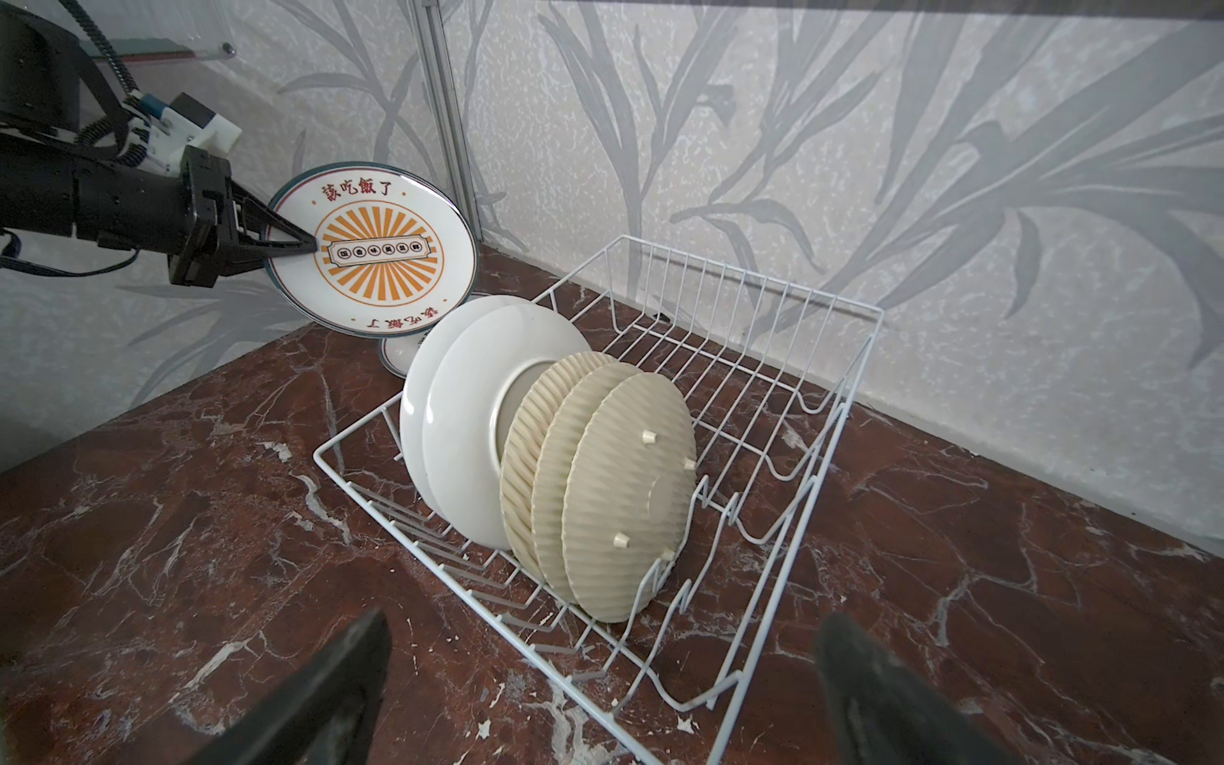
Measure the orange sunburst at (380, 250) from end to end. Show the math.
Actual size ≈ 11.0 cm
Edges: (380, 202), (380, 305)
Size in pixels = 305 − 202 = 103 px
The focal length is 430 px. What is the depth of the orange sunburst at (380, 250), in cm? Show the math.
Depth = focal length × actual size ÷ size in pixels = 430 × 11.0 ÷ 103 = 45.9 cm
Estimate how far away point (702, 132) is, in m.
0.527
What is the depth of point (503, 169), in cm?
77.4
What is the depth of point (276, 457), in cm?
48.7
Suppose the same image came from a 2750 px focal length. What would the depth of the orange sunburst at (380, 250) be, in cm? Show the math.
Depth = focal length × actual size ÷ size in pixels = 2750 × 11.0 ÷ 103 = 293.7 cm
